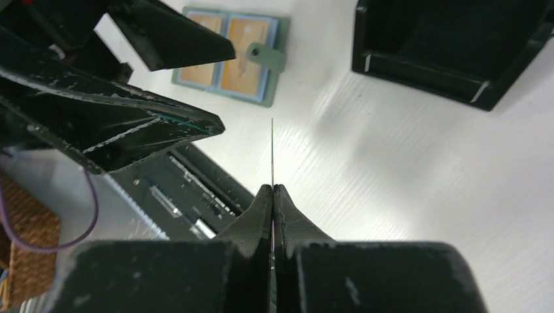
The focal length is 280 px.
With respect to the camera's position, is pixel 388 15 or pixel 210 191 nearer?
pixel 388 15

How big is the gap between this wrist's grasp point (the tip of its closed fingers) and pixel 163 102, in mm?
75

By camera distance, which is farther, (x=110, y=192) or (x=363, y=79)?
(x=110, y=192)

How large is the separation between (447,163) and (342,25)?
17.2cm

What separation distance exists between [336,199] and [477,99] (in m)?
0.161

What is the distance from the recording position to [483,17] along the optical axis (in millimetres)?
240

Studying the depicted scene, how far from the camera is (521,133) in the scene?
237mm

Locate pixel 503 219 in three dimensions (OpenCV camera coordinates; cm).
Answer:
(20.3, 5.5, 24.9)

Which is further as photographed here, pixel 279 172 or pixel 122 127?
pixel 279 172

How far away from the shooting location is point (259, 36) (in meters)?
0.326

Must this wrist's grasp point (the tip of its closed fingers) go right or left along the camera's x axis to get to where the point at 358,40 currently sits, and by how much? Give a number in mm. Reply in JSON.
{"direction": "right", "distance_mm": 71}

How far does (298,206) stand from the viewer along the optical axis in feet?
1.110

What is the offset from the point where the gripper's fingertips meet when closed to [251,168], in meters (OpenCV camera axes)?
(-0.029, -0.003, 0.213)

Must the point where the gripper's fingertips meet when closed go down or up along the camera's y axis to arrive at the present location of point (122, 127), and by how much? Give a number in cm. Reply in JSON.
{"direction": "up", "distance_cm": 3.4}

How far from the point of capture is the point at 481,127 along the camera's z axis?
0.249 meters

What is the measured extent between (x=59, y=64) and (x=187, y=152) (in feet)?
0.927

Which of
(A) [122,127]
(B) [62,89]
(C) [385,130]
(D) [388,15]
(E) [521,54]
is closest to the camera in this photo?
(B) [62,89]

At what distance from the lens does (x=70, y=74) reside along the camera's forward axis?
0.434 ft

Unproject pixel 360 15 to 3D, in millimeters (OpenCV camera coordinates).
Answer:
(65, -109, 215)

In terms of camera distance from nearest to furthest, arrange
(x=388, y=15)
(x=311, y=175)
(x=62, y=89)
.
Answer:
(x=62, y=89) < (x=388, y=15) < (x=311, y=175)

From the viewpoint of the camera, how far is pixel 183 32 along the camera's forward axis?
7.94 inches

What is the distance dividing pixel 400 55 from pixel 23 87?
0.933 ft

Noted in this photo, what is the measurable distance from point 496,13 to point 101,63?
1.050 feet

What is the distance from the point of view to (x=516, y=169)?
241mm

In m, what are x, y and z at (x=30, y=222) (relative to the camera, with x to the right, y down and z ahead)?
(-0.476, 0.127, 0.543)

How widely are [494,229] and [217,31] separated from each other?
1.196 feet

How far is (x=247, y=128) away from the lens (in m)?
0.359
